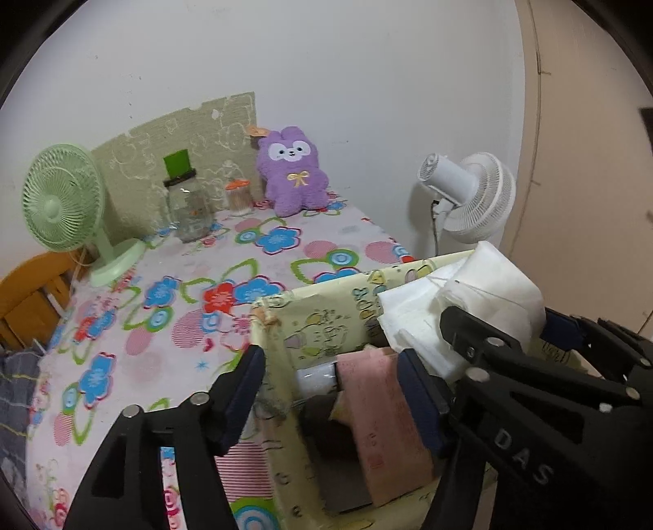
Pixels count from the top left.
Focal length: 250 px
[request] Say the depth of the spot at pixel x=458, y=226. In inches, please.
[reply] Maybe 24.3 inches.
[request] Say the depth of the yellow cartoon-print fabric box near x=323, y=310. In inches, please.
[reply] Maybe 6.8 inches.
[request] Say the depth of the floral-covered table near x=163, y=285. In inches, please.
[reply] Maybe 13.8 inches.
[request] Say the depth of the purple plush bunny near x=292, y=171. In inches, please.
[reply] Maybe 18.4 inches.
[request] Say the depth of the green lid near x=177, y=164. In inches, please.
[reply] Maybe 14.5 inches.
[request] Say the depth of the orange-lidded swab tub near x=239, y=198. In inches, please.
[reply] Maybe 19.8 inches.
